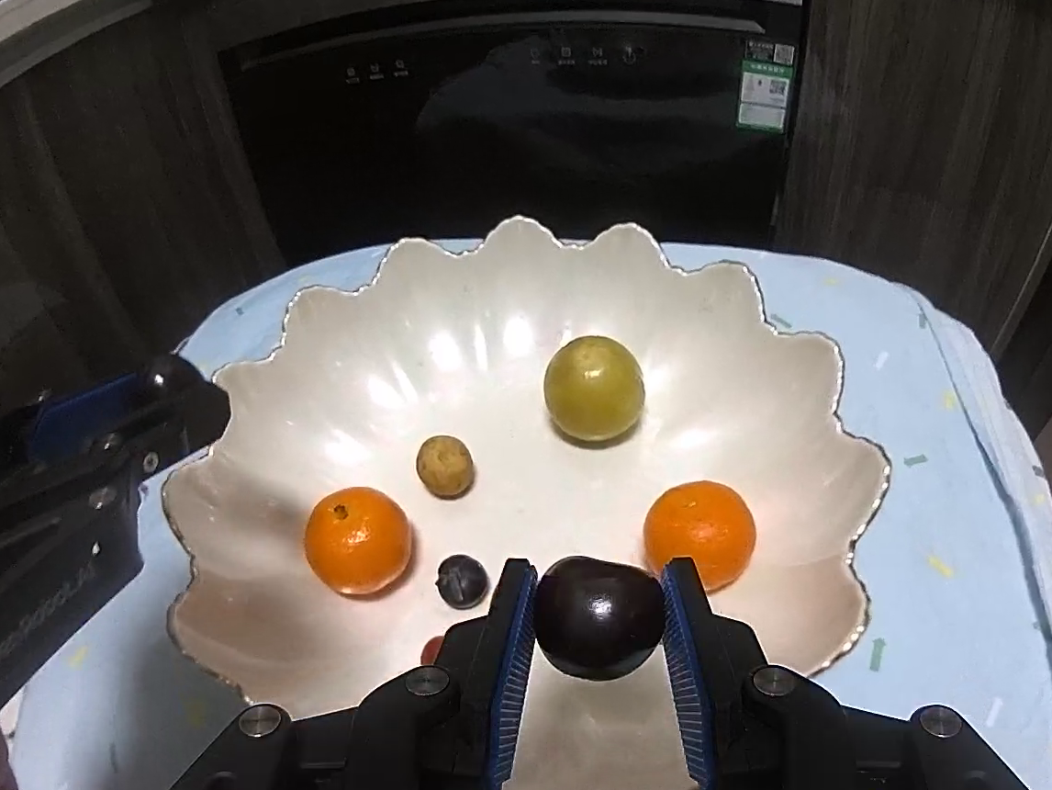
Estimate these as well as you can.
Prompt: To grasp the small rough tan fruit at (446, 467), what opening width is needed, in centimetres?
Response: I'd estimate 2.7 cm.

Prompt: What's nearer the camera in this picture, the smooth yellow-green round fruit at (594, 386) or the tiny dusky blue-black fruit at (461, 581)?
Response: That's the tiny dusky blue-black fruit.

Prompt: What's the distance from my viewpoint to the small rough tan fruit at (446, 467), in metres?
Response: It's roughly 0.239 m from the lens.

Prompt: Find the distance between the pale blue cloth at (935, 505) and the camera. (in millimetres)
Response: 243 mm from the camera.

